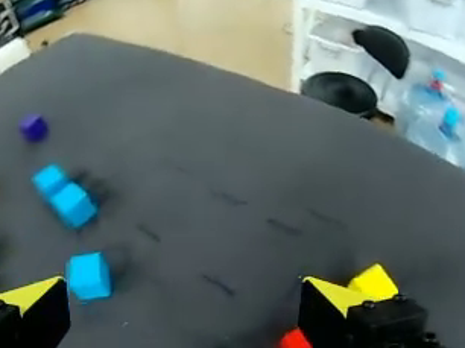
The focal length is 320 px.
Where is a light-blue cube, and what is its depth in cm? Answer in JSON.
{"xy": [88, 278], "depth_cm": 24.7}
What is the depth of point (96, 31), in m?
2.833
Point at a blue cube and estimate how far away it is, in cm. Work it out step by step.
Location: (72, 204)
Edges: (61, 190), (86, 221)
Size in the image = √((86 - 61)² + (221 - 190)²) = 40 px
True size ≈ 4.2 cm
Depth = focal length × true size / size in the image = 320 × 4.2 / 40 = 33.6 cm
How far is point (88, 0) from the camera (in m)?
3.828
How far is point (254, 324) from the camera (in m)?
0.235
